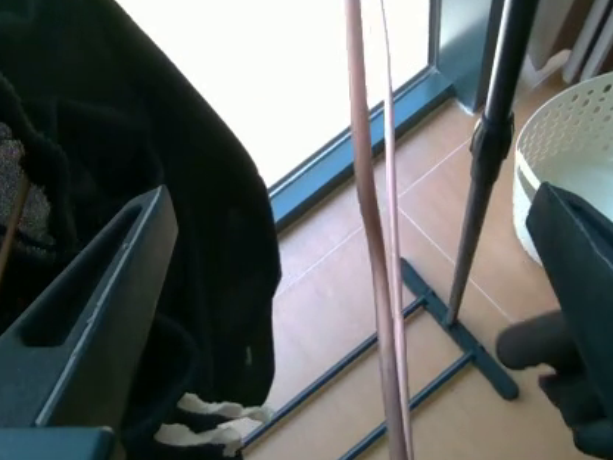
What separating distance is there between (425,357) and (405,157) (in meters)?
0.552

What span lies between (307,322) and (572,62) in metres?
0.973

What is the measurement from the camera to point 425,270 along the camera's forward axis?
119.2 cm

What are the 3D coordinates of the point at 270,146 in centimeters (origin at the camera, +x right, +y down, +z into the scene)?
(-10.2, -23.8, 135.4)

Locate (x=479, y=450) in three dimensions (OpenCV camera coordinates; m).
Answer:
(0.371, 0.472, 1.011)

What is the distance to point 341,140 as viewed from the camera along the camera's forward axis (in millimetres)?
1363

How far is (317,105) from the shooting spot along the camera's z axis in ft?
4.317

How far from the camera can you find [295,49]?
115.2cm

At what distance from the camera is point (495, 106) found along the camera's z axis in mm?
340

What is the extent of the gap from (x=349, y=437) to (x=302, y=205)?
599mm

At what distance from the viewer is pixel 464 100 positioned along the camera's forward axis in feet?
4.431

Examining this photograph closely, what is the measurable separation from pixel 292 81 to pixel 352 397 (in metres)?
0.793

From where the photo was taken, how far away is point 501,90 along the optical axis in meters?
0.328

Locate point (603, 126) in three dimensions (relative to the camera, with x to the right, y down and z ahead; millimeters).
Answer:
(675, -237, 1052)

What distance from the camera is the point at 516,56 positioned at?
303mm

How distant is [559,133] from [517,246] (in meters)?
0.286

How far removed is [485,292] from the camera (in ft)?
3.729

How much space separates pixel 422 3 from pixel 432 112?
0.298m
